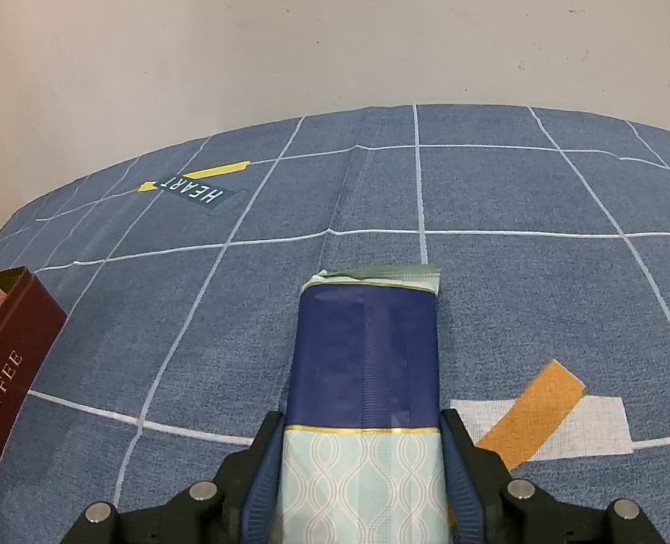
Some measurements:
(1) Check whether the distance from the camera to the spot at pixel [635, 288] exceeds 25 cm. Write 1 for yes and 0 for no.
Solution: 0
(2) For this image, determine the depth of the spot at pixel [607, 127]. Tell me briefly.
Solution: 29.4 cm from the camera.
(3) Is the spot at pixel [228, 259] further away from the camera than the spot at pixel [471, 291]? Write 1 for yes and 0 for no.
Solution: 1
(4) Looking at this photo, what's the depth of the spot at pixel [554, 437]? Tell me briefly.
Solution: Its depth is about 10.2 cm.
